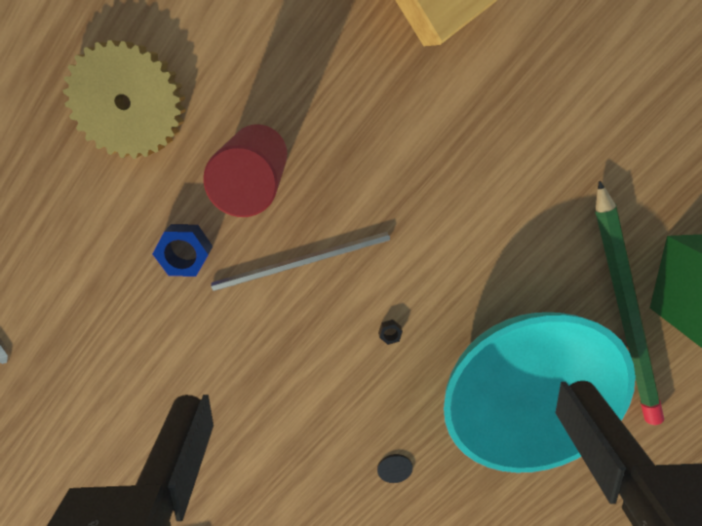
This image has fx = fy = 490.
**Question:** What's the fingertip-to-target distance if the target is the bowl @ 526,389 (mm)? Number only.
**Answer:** 138

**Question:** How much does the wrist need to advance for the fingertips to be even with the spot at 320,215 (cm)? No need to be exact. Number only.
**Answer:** 9

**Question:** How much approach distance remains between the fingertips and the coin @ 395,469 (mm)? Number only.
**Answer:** 90

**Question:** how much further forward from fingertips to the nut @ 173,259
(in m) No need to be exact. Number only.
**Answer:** 0.09

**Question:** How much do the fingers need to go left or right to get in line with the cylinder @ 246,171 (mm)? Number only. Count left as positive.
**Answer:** 39

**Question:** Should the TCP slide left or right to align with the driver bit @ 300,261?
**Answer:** left

